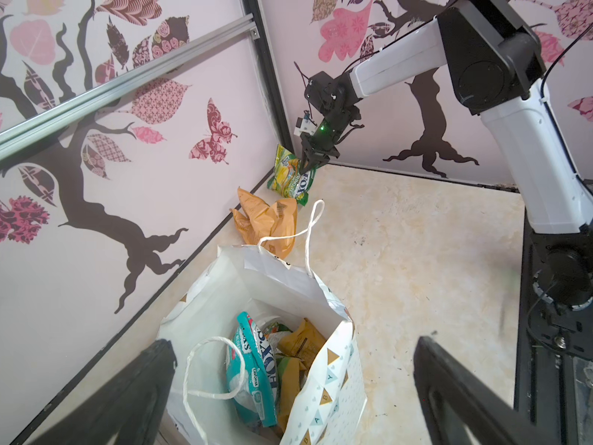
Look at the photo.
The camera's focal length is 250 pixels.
* **the spot at pixel (467,195) depth from viewpoint (centimetres):** 62.6
* **the spot at pixel (569,35) to the spot at pixel (243,105) straight line (centimetres):** 75.9
* **deeper object, the spot at pixel (541,412) vs the spot at pixel (187,171):** spot at pixel (187,171)
* **additional distance the spot at pixel (243,105) beyond the spot at pixel (569,35) (centimetres):** 36.3
